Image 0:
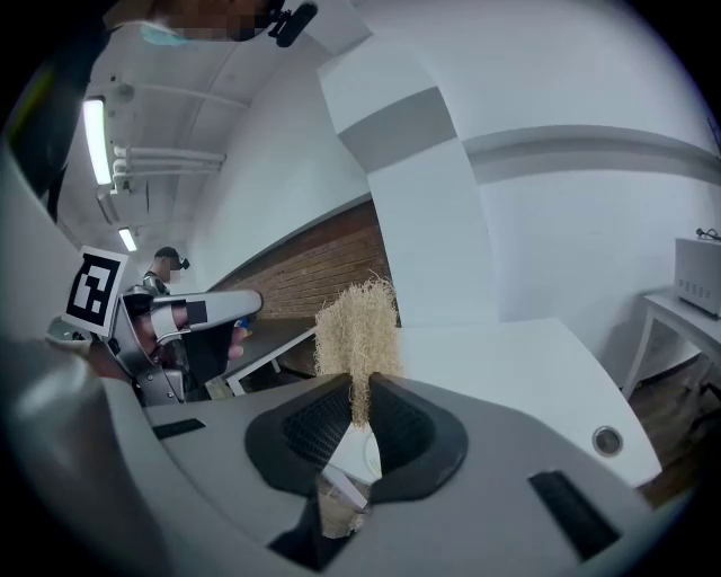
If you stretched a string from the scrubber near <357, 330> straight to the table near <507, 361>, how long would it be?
Best guess: 480 mm.
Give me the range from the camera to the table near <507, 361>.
It's about 350 mm away.
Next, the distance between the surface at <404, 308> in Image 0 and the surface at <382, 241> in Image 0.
The distance is about 378 mm.
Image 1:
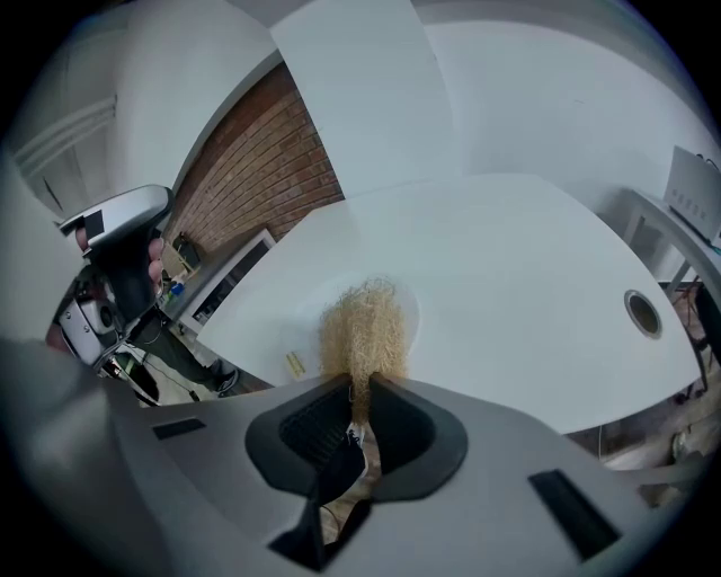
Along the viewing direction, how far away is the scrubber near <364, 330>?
Estimated at 115 mm.
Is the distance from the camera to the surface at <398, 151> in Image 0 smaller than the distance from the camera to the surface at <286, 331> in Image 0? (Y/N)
Y.
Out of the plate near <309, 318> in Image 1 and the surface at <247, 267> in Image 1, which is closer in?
The plate near <309, 318> in Image 1 is nearer.
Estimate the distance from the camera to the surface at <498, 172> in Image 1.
I'd estimate 360 mm.
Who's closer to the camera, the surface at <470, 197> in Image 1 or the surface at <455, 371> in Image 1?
The closer one is the surface at <455, 371> in Image 1.
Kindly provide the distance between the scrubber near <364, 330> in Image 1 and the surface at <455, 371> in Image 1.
The distance is about 84 mm.
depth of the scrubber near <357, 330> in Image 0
Its depth is about 115 mm.
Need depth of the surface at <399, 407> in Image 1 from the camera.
Somewhere near 71 mm.
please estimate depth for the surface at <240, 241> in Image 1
Approximately 908 mm.
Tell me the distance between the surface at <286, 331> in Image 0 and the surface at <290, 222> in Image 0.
Close to 748 mm.
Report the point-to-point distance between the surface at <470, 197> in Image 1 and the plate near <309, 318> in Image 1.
Straight line: 391 mm.
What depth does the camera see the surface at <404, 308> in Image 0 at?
I'd say 710 mm.
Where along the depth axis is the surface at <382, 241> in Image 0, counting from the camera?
The surface at <382, 241> in Image 0 sits about 874 mm away.
